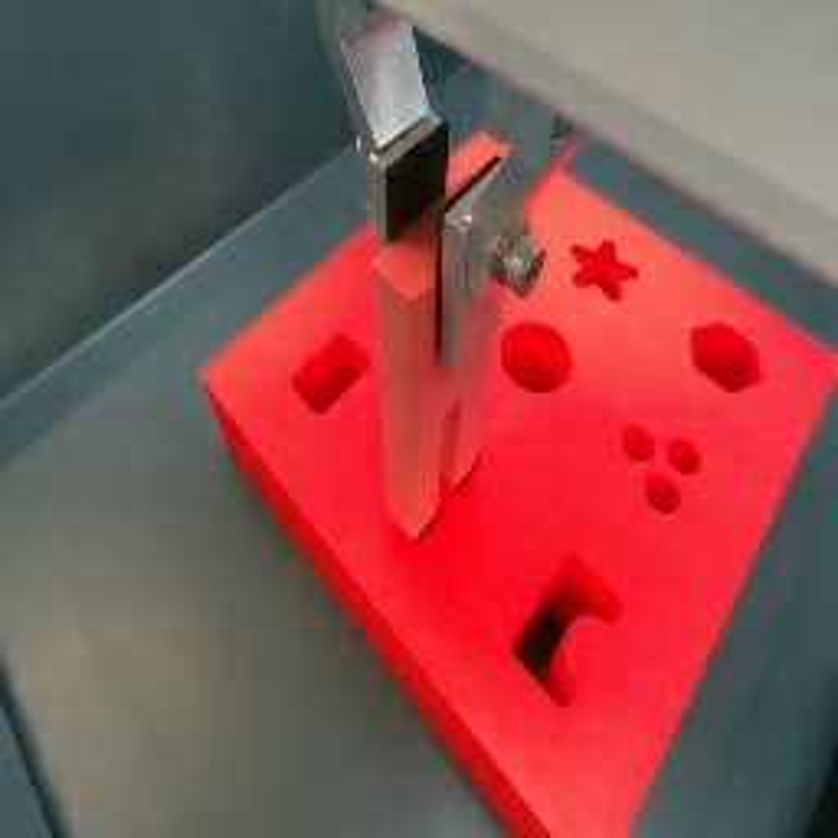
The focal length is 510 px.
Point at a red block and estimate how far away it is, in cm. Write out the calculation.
Position in the image: (646, 420)
Edge pixels: (364, 630), (775, 316)
Apparent size = sqrt((775 - 364)^2 + (630 - 316)^2) = 517 px
Physical size ≈ 24.1 cm
Distance = focal length * physical size / apparent size = 510 * 24.1 / 517 = 23.8 cm
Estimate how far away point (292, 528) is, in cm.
25.2
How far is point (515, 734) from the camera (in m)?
0.18
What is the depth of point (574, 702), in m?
0.18
